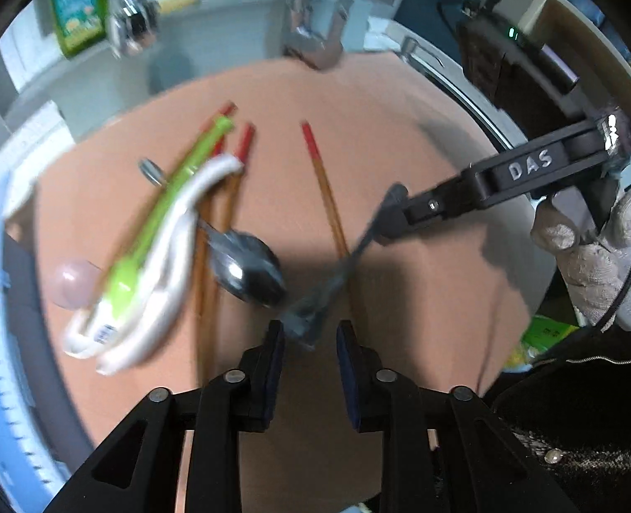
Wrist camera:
Let me know the depth of the spot at (309, 230). Measure in inches. 6.8
Kindly provide the distance between the spot at (264, 241) and the spot at (274, 145). Measure in inches. 3.4
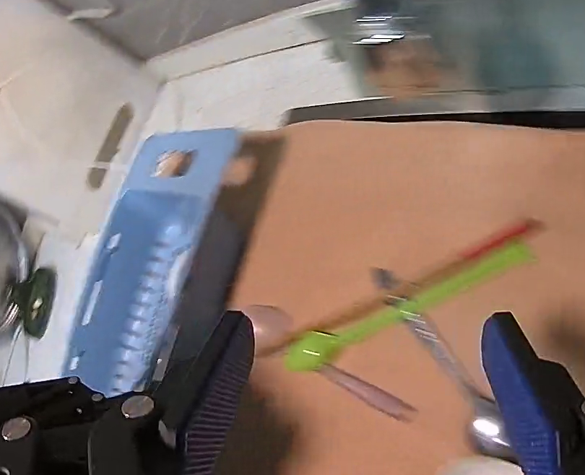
Let me know the depth of the spot at (244, 345). Measure in inches. 4.4
Kindly provide the distance between the spot at (165, 315) and the spot at (148, 337). Measure in inches. 6.2
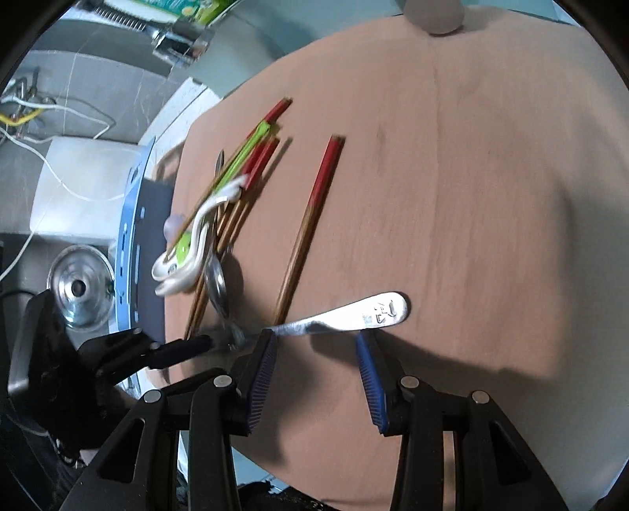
Let me know the depth of the spot at (274, 348). Measure in inches. 4.6
Kindly provide the distance between the spot at (357, 107) and the spot at (153, 151). Measure in inches. 26.3
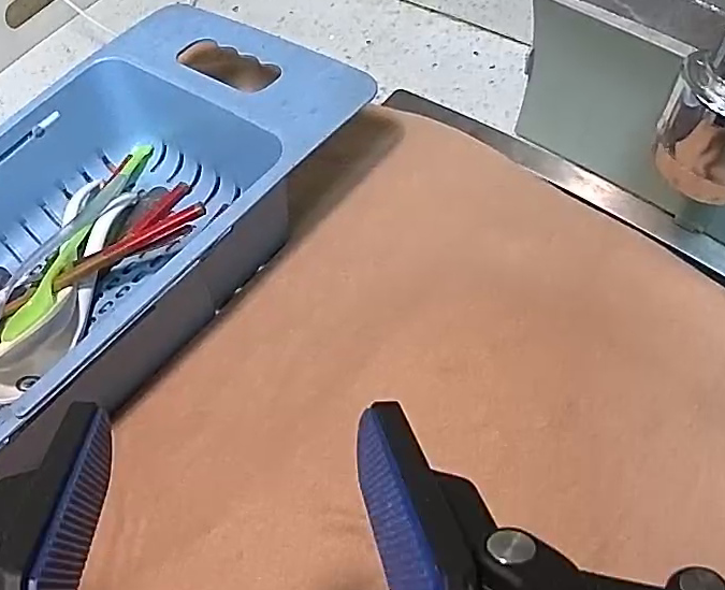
Let me know the depth of the spot at (662, 343). Measure in inches. 11.9
Kindly provide the distance between the spot at (389, 17) and the spot at (517, 290). Measure in inches. 11.2
